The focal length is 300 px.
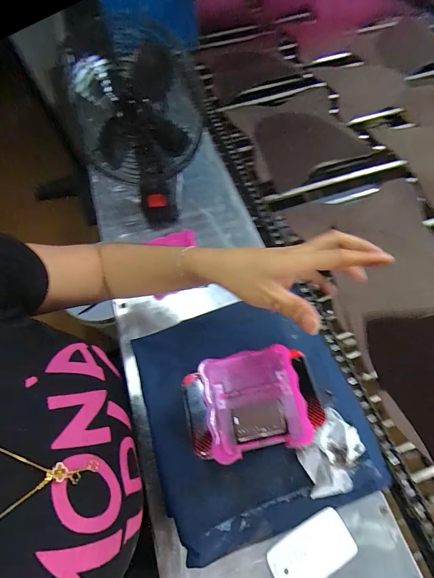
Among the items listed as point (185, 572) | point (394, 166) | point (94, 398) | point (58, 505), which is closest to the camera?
point (58, 505)

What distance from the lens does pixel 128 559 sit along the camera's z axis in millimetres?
253

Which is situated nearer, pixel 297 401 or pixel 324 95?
pixel 297 401

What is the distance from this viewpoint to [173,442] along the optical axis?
1.421 ft

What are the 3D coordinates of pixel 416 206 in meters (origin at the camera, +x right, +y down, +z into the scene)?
(0.413, -0.170, 0.619)

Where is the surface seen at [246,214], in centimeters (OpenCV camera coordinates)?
(6.4, -15.9, 64.2)

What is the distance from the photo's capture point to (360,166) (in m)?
0.688

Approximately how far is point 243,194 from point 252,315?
0.988 feet

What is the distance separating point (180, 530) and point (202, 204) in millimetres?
543

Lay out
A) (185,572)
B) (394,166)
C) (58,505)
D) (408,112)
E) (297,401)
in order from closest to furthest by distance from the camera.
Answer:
(58,505) < (297,401) < (185,572) < (394,166) < (408,112)

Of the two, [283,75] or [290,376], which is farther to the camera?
[283,75]

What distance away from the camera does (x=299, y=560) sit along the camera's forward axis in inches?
14.26

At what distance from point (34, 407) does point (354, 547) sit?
40.6cm

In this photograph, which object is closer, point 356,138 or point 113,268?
point 113,268

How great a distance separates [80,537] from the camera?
0.213 meters

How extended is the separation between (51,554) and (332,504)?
0.334 meters

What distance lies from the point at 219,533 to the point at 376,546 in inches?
7.67

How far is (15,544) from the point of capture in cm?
18.0

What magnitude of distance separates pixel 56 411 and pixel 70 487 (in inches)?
2.22

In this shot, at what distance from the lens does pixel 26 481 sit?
19.8 centimetres

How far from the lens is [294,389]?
33.2 centimetres

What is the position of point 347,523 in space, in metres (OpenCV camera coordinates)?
(0.166, 0.298, 0.380)

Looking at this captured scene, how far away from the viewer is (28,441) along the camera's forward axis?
0.692ft
